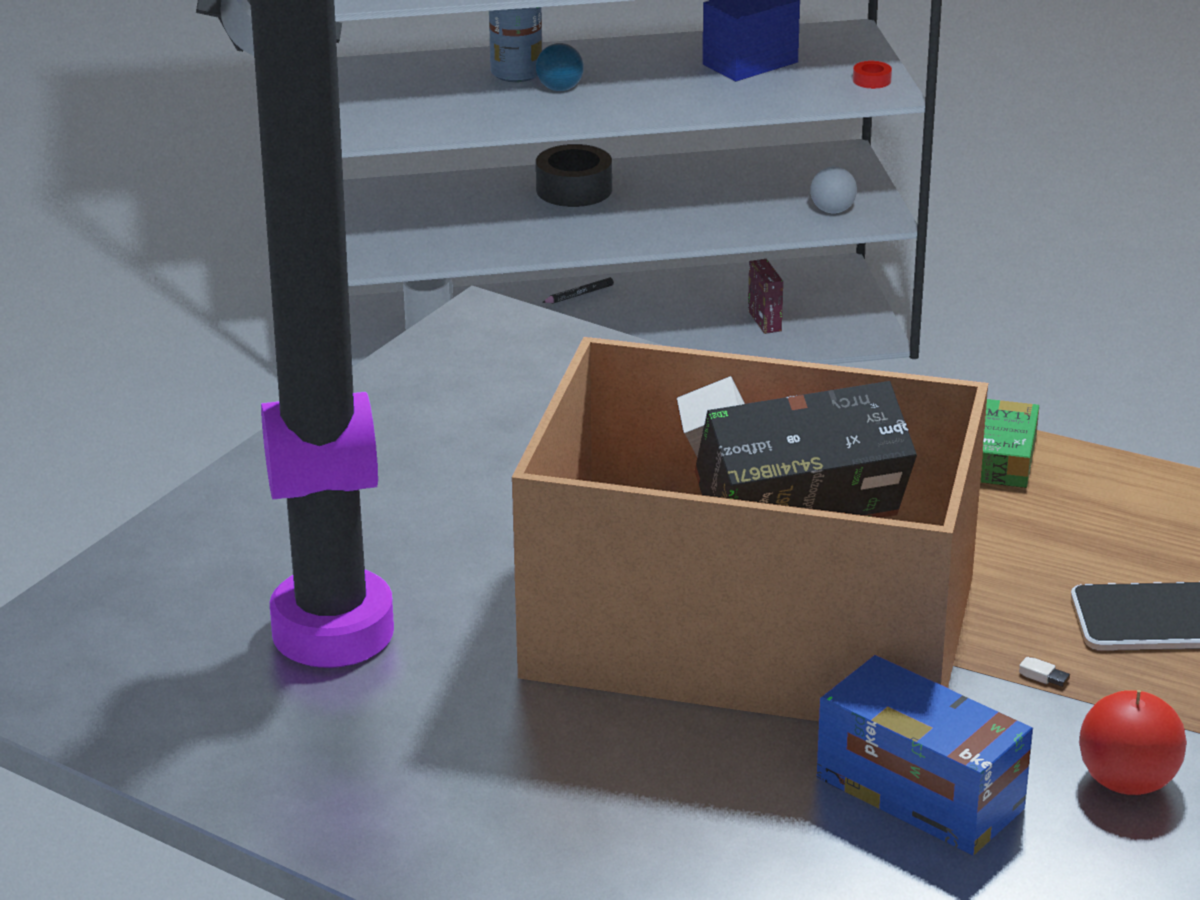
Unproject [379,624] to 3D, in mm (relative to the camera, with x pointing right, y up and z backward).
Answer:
(-158, -125, -1880)

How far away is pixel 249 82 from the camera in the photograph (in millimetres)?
4684

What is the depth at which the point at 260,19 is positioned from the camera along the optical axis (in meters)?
1.587

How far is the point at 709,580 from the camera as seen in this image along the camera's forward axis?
178.2 cm

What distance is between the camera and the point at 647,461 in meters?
1.978

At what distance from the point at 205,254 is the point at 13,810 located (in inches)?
53.57

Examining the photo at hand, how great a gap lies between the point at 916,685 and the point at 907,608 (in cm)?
5.2

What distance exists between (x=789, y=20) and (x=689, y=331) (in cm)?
48.6

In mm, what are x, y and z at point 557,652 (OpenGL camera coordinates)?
(-30, -143, -1846)

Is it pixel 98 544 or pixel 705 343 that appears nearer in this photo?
pixel 98 544

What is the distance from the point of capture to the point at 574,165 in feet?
12.662

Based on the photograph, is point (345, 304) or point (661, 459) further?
point (661, 459)

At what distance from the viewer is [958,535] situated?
69.72 inches

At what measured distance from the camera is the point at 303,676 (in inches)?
73.70

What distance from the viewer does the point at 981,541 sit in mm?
2011

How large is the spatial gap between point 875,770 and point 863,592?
0.120 metres

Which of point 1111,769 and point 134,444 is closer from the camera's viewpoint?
point 1111,769

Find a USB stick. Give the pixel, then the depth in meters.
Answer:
[1043,672], 1.853 meters
